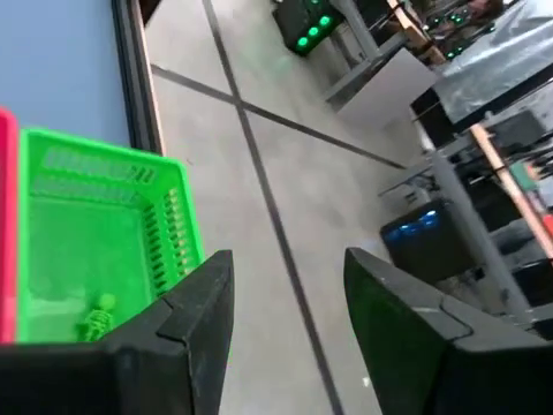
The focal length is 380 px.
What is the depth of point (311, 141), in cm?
260.4
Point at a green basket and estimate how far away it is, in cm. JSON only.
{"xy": [96, 249], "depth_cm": 26.7}
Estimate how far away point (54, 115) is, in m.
0.303
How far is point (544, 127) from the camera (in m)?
2.527
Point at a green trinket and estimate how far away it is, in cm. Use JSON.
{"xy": [96, 316], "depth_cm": 23.6}
